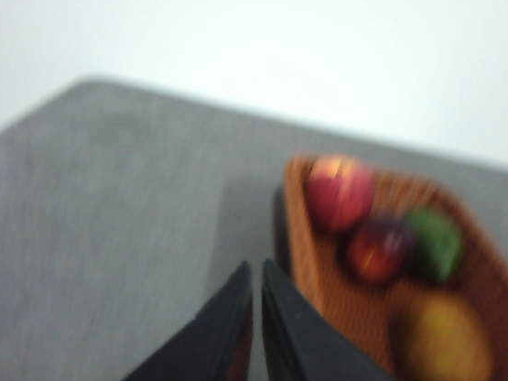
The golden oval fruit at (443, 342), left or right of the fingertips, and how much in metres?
right by 0.123 metres

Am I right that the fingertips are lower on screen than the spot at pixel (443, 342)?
no

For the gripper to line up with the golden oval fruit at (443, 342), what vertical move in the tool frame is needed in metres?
down by 0.132 metres

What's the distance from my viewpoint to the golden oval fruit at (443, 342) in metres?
0.279 metres

